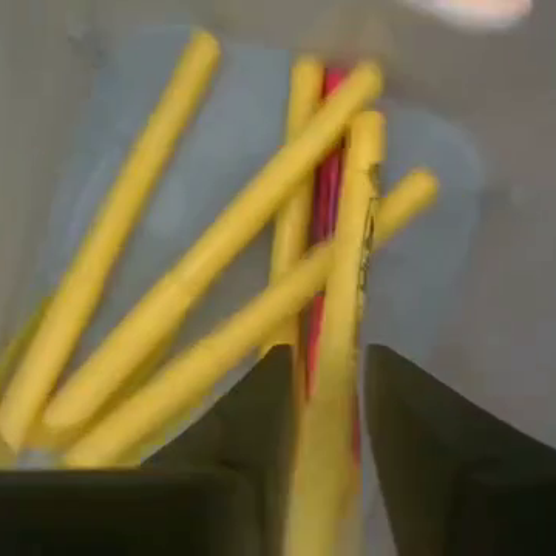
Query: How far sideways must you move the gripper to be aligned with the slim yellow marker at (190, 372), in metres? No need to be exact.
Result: left: 0.04
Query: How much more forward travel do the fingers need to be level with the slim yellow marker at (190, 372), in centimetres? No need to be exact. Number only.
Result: 2
